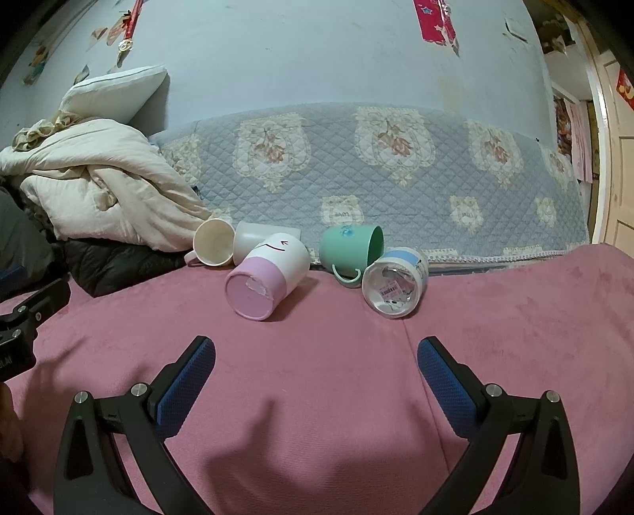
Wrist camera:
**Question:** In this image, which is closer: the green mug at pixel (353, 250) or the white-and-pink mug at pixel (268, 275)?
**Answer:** The white-and-pink mug.

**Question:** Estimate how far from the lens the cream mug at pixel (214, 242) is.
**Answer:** 40.0 cm.

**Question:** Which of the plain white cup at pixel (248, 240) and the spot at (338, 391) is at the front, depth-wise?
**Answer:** The spot at (338, 391).

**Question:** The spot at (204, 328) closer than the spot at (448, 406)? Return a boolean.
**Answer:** False

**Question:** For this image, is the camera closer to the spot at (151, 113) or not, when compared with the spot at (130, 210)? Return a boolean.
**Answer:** False

